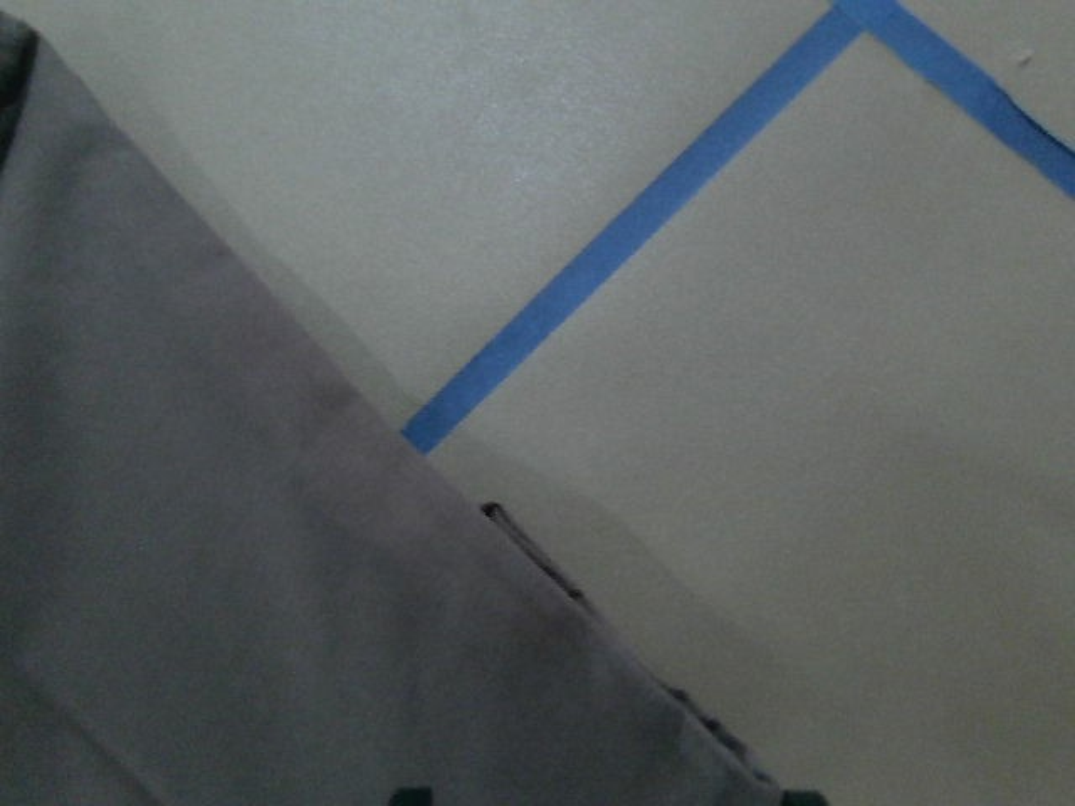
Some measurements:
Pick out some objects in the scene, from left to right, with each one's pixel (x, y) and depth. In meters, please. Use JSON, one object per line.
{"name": "gray cloth", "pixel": [225, 578], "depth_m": 0.200}
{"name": "blue tape", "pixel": [835, 31], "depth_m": 0.190}
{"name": "blue tape", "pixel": [964, 83], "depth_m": 0.182}

